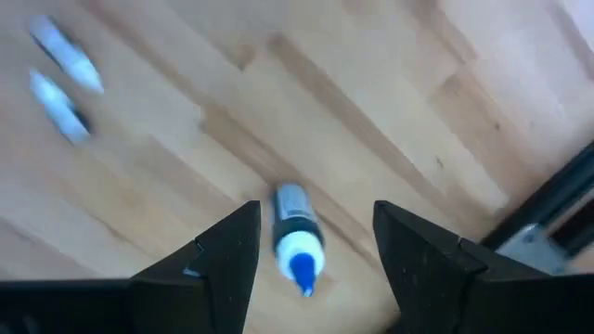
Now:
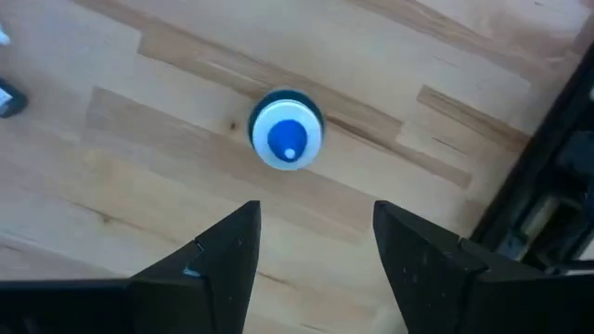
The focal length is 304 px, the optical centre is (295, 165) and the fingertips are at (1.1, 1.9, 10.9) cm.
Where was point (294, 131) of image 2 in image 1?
[307, 264]
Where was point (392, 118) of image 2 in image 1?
[358, 223]
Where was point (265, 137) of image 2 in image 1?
[288, 262]
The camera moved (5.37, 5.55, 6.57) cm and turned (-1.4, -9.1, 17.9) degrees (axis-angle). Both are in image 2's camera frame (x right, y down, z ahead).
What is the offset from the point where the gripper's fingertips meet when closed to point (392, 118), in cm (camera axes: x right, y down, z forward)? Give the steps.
Same point in image 1: (358, 223)
Lens distortion: small
Corrected for the turn = (358, 223) rotated by (1.4, 9.1, -17.9) degrees = (424, 187)
Shift in y = 187 - 118 = 69 px
Pixels from centre = 187 - 165 = 22 px
Depth = (focal length * move down - pixels from centre * move ahead) / shift = (304 * 5.55 - 22 * 6.57) / 69 = (1687.2 - 144.54) / 69 = 1542.66 / 69 = 22.4 cm
Right of the camera = (x - centre x) * depth / focal length = (392 - 295) * 22.4 / 304 = 7.1 cm
Down from the camera = (y - centre y) * depth / focal length = (118 - 165) * 22.4 / 304 = -3.5 cm
From the fingertips = (right, down, depth) - fingertips = (7.1, -3.5, 22.4) - (1.1, 1.9, 10.9) = (6.0, -5.4, 11.5) cm
Is that point where the fingertips would close? no
